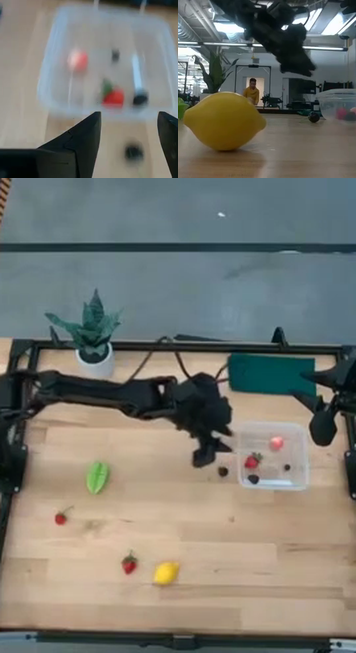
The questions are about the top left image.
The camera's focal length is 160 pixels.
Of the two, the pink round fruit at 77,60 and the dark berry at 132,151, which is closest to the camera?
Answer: the dark berry
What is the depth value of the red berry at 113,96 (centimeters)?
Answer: 21.7 centimeters
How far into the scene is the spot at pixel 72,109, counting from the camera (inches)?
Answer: 9.3 inches
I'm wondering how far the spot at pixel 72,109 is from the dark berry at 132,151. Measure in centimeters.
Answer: 10.1 centimeters
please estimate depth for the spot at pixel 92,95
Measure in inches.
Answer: 9.8 inches
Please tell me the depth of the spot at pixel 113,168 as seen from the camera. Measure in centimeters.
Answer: 20.3 centimeters
